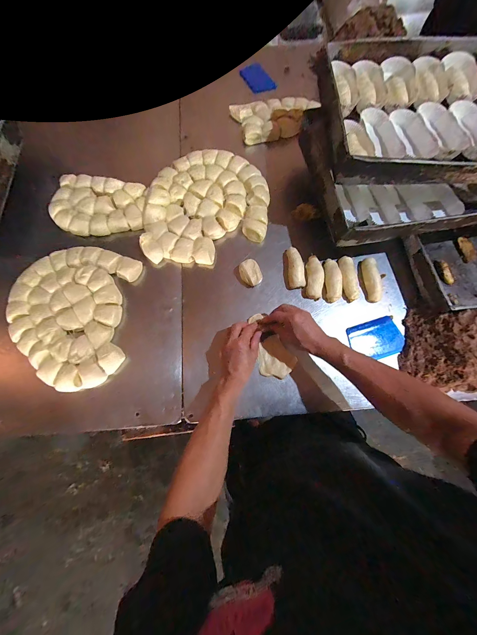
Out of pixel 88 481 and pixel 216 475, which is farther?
pixel 88 481

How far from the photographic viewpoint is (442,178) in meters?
0.465

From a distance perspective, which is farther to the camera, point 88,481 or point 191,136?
point 88,481

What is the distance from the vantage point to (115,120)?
72.7cm

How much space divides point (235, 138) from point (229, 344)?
0.661 metres

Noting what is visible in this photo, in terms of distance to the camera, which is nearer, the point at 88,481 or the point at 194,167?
the point at 194,167

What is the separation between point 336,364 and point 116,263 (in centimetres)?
53.8

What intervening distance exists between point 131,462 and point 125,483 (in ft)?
0.351

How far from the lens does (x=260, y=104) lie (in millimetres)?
700

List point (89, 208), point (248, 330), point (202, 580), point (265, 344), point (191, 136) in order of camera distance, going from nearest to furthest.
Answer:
point (202, 580) < point (248, 330) < point (265, 344) < point (89, 208) < point (191, 136)

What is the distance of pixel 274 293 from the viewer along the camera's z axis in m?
0.565

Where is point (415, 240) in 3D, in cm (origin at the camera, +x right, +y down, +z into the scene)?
(41.1, -18.0, 54.3)

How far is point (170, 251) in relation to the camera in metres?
0.583

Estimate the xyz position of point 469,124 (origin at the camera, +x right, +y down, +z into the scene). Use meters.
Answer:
(0.524, -0.438, 0.530)

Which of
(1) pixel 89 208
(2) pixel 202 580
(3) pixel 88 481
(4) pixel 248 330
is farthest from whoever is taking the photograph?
(3) pixel 88 481

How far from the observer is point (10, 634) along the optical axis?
1.216 metres

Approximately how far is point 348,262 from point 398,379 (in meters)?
0.306

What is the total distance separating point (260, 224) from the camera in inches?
23.07

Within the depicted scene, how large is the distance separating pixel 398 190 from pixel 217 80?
0.677 m

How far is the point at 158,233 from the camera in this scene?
0.582 metres

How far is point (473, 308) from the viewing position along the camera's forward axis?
1.603ft

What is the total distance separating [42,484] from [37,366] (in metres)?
1.247

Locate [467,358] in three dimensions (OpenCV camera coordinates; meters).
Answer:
(0.459, 0.083, 0.469)
